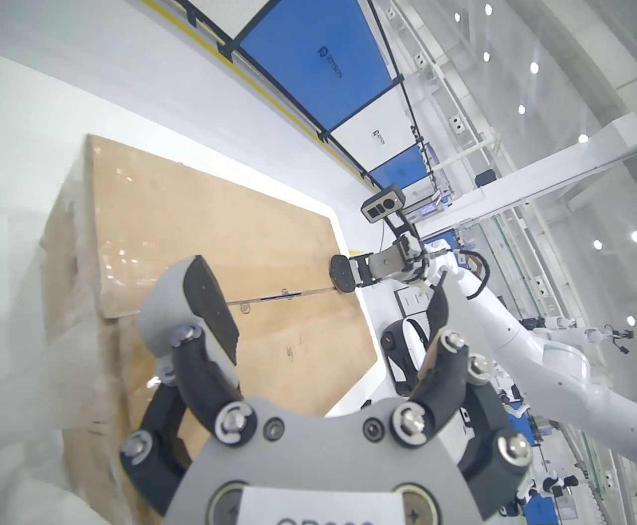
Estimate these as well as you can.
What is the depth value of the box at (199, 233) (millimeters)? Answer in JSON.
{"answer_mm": 178}
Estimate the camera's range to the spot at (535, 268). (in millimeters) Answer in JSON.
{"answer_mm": 6033}
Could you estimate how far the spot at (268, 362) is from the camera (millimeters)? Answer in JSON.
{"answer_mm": 191}
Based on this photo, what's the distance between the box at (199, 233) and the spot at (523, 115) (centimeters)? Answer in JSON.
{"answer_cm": 735.9}
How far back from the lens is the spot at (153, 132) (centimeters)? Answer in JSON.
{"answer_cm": 35.0}
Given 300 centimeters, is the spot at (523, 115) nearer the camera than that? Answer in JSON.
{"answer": false}
